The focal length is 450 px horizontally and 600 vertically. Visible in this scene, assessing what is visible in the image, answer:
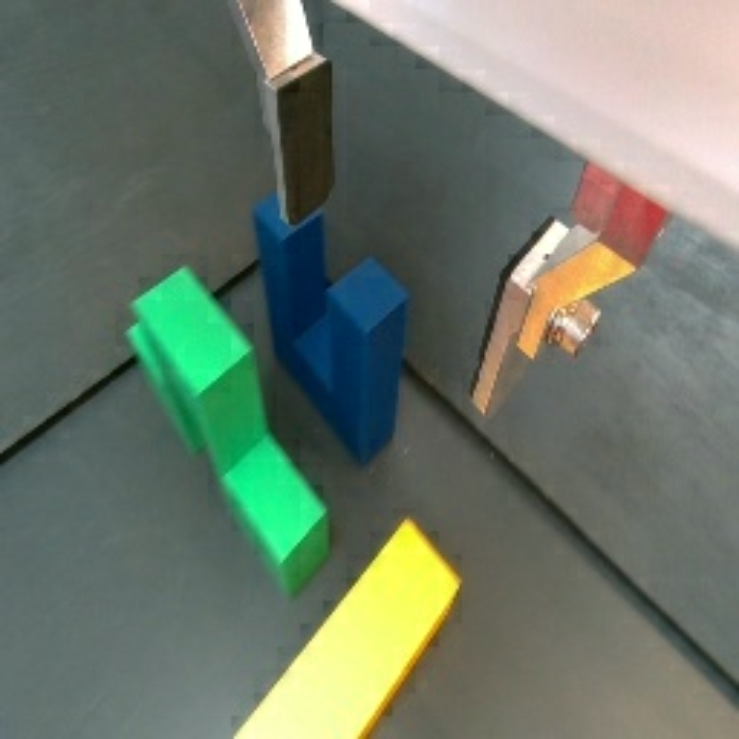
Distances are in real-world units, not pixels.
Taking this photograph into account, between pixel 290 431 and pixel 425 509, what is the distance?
3.89 inches

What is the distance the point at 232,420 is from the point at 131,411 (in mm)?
130

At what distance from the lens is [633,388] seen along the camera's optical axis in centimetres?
26.1

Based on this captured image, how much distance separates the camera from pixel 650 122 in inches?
2.34

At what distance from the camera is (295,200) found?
161 millimetres

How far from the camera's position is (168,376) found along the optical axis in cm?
24.4

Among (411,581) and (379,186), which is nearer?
(411,581)

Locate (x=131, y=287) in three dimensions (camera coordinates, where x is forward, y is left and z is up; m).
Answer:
(0.328, 0.167, 0.047)

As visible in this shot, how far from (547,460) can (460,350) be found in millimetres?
77

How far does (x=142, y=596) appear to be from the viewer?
0.837 feet

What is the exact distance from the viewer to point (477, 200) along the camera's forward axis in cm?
31.0

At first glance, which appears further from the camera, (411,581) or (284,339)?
(284,339)

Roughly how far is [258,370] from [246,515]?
11.5 cm

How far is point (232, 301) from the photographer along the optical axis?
1.204 ft

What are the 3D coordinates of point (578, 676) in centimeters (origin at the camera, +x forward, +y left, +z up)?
(24.1, -11.8, -12.3)

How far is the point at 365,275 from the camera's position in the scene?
0.239 meters

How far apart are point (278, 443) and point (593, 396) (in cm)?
20.0

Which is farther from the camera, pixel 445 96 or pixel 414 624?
pixel 445 96

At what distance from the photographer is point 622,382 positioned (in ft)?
0.866

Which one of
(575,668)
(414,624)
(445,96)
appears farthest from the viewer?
(445,96)

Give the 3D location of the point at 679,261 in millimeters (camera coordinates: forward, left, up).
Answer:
(253, -180, 47)

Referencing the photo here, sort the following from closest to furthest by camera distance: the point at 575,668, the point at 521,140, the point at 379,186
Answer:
the point at 575,668 → the point at 521,140 → the point at 379,186

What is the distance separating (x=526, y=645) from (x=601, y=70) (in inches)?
9.60
